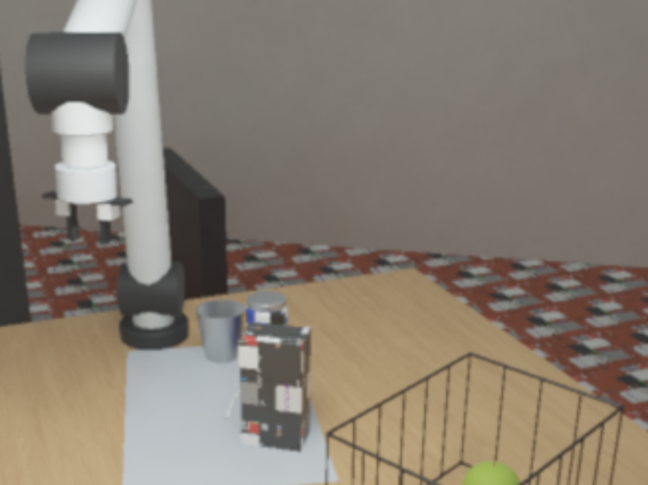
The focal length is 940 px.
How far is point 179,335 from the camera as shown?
170.7 cm

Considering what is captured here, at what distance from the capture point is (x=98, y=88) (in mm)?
1138

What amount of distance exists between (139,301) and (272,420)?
0.43m

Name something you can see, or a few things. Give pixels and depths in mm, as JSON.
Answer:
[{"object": "cup", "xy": [220, 329], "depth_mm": 1615}, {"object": "box", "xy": [276, 387], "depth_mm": 1343}]

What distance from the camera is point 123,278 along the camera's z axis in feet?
5.49

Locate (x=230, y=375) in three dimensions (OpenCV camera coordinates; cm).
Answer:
(-16.1, 23.0, 160.5)

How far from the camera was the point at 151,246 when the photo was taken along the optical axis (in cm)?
164.3

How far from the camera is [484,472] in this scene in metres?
1.21

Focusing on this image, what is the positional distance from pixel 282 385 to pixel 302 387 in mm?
29

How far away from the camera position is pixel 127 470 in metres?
1.32

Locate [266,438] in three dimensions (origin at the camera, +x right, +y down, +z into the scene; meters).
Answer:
(-0.085, 0.292, 1.375)

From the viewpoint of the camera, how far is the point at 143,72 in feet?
4.99

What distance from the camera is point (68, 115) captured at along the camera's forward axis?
3.794 feet
